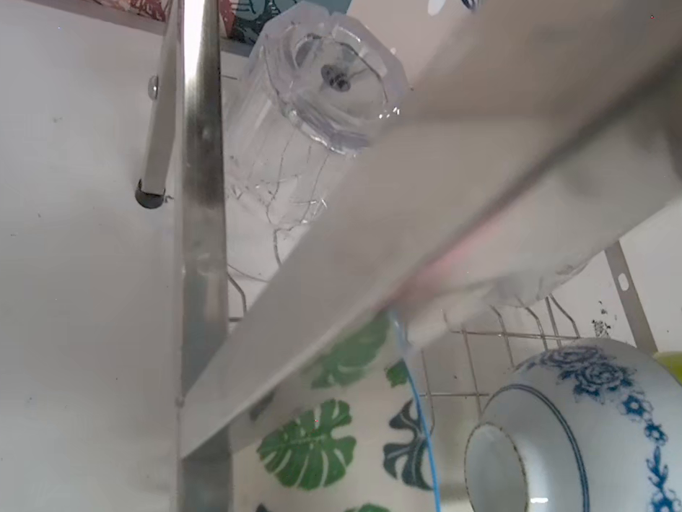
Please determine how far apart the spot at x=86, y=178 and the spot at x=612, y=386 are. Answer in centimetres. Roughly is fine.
28 cm.
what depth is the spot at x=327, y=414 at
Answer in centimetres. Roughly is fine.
13 cm.
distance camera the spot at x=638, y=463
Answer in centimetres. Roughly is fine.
18 cm.
